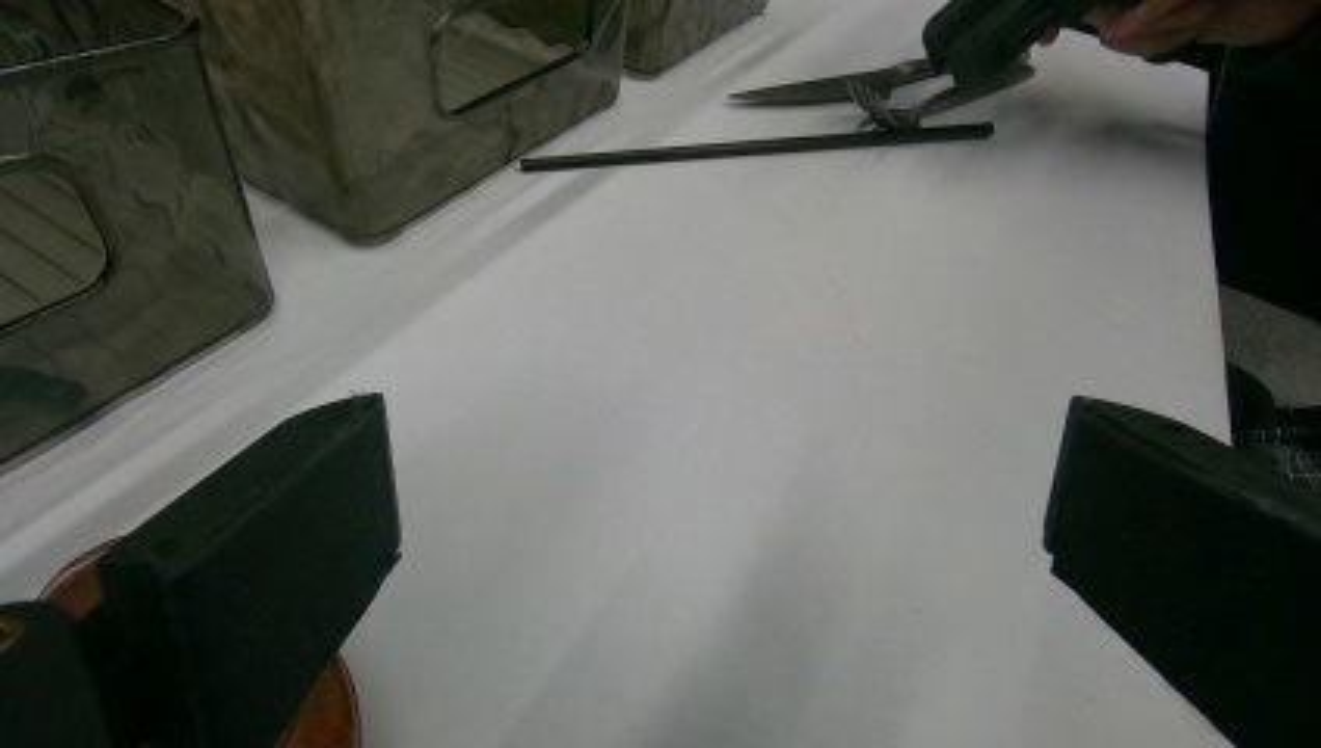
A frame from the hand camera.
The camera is 5.8 inches above the table.
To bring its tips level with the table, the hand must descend 2.3 inches.
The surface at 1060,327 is 0.0 inches above the table.
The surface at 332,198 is 0.6 inches above the table.
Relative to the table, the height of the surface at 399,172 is 0.9 inches.
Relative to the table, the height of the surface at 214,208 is 1.5 inches.
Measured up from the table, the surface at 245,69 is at 1.8 inches.
